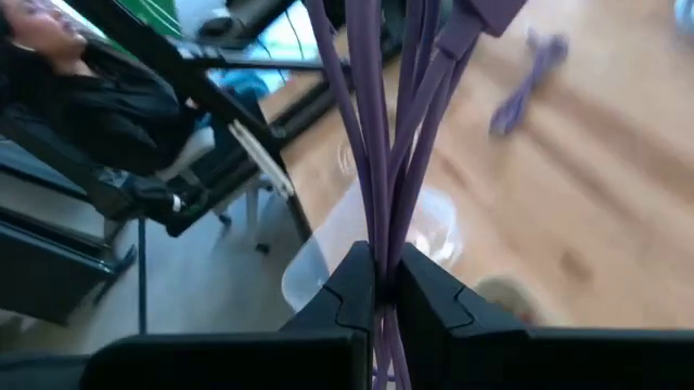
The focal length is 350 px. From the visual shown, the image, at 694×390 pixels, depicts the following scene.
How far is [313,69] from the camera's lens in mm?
596

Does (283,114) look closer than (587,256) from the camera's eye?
No

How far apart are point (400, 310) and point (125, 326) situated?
8.695ft

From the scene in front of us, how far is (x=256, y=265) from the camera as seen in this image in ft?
5.900

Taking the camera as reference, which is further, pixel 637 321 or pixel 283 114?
pixel 283 114

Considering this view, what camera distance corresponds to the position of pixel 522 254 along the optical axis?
388mm

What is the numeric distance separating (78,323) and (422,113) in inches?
127.23

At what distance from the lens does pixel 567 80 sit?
1.476 ft

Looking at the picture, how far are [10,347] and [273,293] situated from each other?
276.7 cm

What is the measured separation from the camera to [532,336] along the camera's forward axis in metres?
0.036

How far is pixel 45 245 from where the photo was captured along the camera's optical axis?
7.402 ft

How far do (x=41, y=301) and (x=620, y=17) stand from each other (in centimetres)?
337.7

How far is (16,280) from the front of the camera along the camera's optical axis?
227.9 cm

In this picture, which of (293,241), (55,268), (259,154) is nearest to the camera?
(259,154)

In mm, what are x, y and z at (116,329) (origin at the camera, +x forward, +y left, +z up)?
(2197, 1504, -853)

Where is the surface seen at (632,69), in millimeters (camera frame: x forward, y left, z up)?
(414, -333, 150)

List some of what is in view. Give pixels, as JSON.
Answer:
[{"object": "purple USB cable", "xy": [378, 129]}]

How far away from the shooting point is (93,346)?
225.1 centimetres
